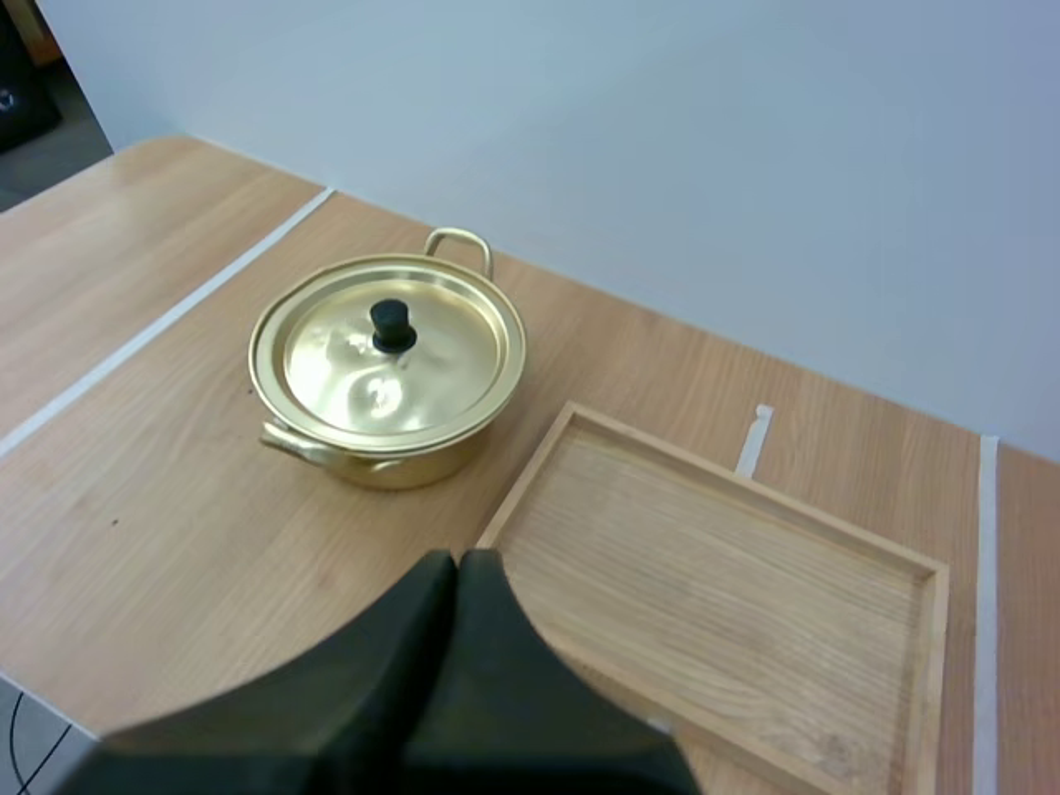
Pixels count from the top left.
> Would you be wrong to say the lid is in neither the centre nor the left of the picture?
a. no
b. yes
b
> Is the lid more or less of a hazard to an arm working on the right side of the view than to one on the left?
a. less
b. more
a
